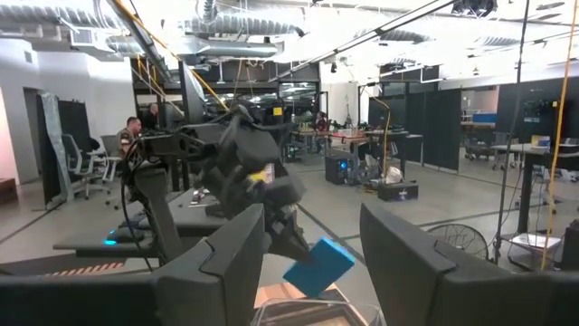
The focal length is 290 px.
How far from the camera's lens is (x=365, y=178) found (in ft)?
16.01

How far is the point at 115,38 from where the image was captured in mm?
4910

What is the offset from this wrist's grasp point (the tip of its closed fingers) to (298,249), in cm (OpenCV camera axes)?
(0.7, 10.7, 32.5)

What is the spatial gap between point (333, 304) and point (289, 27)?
14.132ft

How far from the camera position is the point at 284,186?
0.41 m

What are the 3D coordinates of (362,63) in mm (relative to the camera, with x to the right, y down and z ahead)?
(1459, -1956, 5649)

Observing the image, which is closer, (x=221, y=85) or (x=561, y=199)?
(x=561, y=199)

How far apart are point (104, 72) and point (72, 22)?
1645mm

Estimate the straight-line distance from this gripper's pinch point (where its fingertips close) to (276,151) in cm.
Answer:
29.3

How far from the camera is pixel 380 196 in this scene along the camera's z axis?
431.4 cm

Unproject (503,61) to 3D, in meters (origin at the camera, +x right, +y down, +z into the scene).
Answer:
(3.809, -1.822, 5.085)

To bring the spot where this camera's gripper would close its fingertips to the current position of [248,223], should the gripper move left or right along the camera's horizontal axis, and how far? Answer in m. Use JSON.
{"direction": "left", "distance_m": 0.022}

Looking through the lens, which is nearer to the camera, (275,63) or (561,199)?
(561,199)

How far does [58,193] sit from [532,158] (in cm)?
619.2

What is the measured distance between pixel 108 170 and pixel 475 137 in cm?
705.1

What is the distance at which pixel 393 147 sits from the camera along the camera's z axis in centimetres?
474.7

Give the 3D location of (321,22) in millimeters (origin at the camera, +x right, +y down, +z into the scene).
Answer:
(511, -2107, 4302)

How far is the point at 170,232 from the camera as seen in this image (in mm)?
605

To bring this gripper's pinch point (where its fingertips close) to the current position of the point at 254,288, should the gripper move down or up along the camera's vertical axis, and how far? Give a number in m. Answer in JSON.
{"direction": "down", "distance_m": 0.018}

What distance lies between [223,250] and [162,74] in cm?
596.0

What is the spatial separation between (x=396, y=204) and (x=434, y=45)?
318.6 cm

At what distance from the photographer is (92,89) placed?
17.938ft

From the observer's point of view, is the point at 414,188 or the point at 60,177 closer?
the point at 414,188

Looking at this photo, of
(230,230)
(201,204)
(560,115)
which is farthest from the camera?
(560,115)

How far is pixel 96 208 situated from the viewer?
4.26 m

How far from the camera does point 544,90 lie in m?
2.10

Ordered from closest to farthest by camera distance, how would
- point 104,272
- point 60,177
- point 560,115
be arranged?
point 560,115 → point 104,272 → point 60,177
